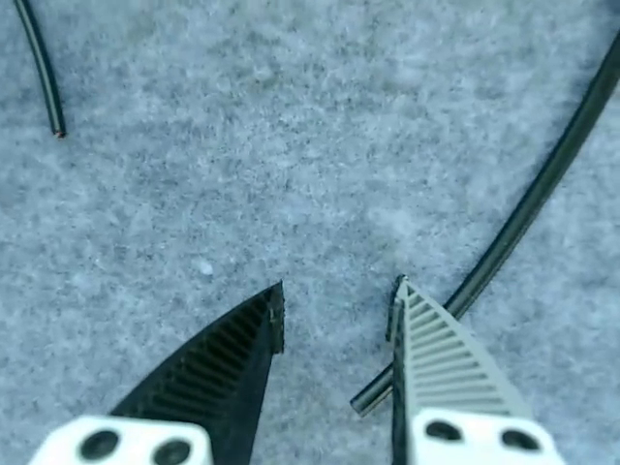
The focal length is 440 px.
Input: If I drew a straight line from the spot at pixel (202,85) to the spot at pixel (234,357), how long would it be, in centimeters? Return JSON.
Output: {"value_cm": 7.0}
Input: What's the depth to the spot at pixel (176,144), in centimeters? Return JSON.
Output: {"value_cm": 11.9}
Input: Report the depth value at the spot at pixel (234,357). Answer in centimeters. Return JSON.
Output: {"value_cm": 9.8}
